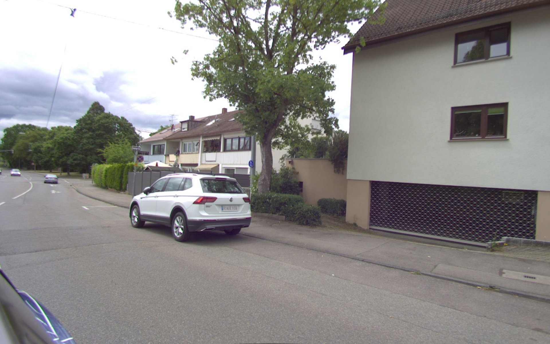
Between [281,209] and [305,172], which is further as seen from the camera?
[305,172]

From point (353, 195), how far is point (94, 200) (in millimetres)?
13946

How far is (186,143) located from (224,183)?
26905 millimetres

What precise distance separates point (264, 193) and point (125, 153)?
47.8 metres

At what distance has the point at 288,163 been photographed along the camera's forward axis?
1668 centimetres

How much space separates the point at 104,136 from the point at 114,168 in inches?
2158

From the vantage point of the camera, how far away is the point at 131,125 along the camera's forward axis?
7915 centimetres

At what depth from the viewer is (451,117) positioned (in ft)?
35.0

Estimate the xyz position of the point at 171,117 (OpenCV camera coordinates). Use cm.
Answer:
(-1755, -920, 5069)

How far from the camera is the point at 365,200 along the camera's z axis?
12.6 m

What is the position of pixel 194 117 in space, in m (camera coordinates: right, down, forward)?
(-11.53, -7.83, 43.26)

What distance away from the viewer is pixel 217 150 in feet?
88.9

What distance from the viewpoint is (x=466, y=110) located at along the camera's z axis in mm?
12946

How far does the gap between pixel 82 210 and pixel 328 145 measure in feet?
37.1

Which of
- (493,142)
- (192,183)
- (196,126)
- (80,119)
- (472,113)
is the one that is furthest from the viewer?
(80,119)

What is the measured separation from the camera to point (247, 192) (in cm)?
758

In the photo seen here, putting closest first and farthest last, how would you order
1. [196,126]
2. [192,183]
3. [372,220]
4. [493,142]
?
[192,183], [493,142], [372,220], [196,126]

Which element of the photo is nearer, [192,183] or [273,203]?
[192,183]

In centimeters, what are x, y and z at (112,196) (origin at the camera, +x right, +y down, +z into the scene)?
(-1030, 161, 1855)

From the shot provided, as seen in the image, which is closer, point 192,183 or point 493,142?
point 192,183

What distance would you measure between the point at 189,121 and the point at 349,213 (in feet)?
87.5

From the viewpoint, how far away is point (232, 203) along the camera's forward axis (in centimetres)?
709

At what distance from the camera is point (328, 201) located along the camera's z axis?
14.4 m
